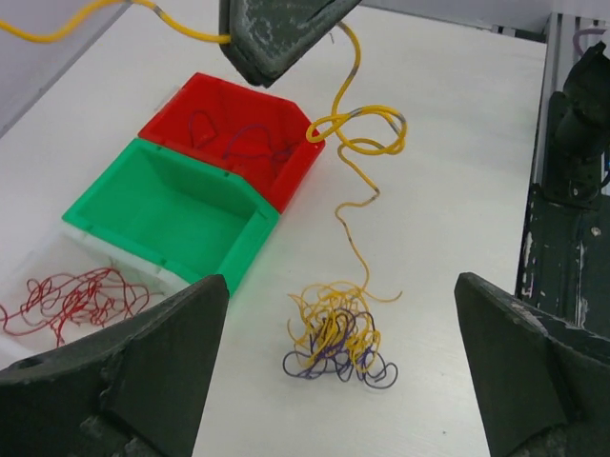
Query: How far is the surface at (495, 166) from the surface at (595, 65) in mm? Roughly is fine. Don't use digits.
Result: One hundred fifty-seven millimetres
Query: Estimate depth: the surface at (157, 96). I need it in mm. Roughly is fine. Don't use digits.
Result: Six hundred twenty-eight millimetres
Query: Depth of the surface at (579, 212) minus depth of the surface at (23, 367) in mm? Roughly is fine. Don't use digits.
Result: Three hundred ninety-six millimetres
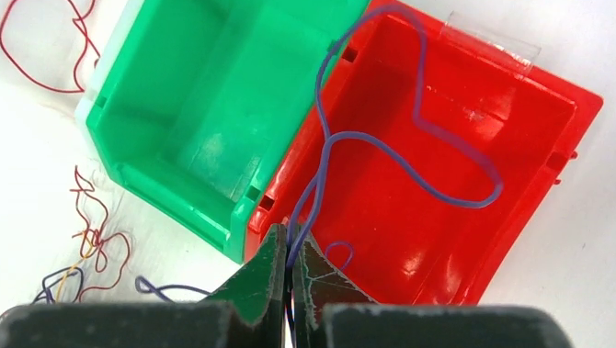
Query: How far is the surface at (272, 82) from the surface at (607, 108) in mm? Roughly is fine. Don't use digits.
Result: Two hundred twenty millimetres
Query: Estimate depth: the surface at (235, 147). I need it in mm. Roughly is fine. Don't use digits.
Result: Three hundred one millimetres
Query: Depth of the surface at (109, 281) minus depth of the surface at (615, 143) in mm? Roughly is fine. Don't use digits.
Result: Sixty-eight millimetres
